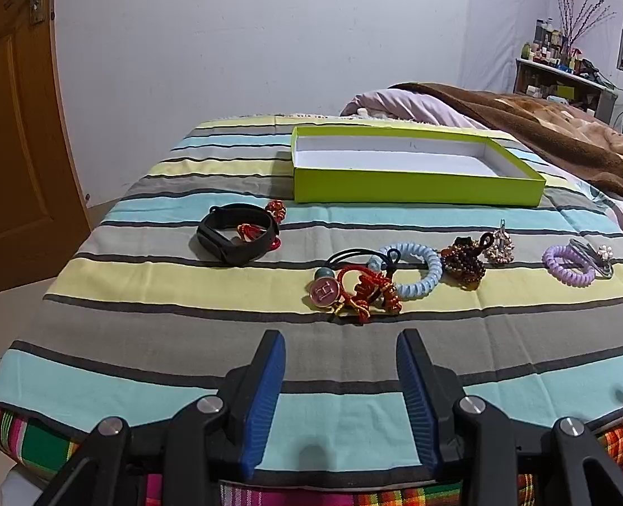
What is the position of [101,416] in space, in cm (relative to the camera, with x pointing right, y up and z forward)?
(-11.1, -8.4, 13.9)

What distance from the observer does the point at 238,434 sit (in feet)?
0.239

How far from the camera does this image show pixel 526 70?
1908 millimetres

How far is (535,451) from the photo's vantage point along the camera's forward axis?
0.194 ft

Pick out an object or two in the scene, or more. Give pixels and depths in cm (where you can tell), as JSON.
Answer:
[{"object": "striped cloth", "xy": [175, 358], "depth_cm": 17.6}, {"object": "red knotted charm", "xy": [370, 293], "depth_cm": 20.8}, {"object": "purple coil hair tie", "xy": [568, 265]}, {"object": "black wristband", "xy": [237, 235]}, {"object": "light blue coil hair tie", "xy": [414, 271]}, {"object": "lime green tray", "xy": [417, 190], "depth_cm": 31.2}]

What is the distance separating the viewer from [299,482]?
12.2 cm

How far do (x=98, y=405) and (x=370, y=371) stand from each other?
0.486 feet

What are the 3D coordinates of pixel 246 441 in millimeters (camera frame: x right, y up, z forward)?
(-16, -45, 72)

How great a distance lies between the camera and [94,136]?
1.084 m

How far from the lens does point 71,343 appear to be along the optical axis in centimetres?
17.6

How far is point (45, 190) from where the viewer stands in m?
0.805

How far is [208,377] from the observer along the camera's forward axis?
167mm

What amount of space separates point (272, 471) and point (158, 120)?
4.405 ft

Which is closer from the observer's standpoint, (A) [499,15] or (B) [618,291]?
(B) [618,291]

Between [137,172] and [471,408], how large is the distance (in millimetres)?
1438

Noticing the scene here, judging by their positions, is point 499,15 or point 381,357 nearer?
point 381,357

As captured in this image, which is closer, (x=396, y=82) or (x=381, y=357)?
(x=381, y=357)

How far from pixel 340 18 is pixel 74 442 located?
63.36 inches
